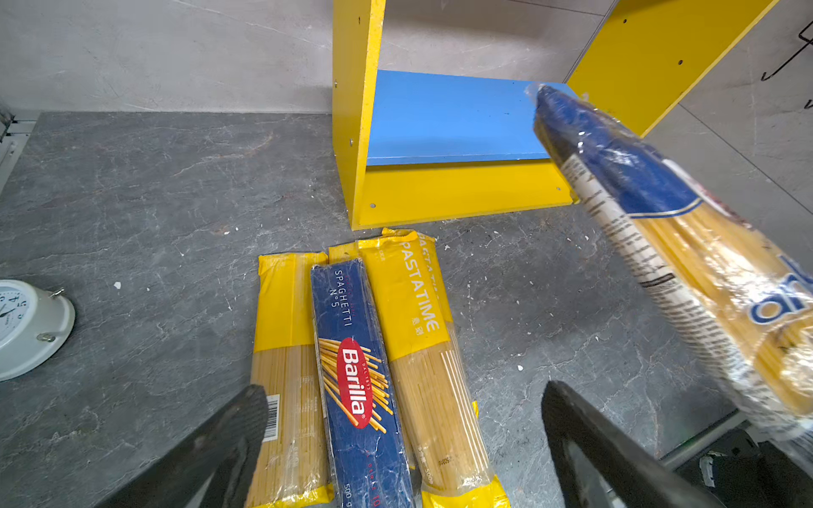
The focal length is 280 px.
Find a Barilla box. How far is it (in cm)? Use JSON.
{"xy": [362, 426], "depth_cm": 27.9}
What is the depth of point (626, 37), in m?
0.50
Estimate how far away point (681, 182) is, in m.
0.16
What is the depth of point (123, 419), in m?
0.29
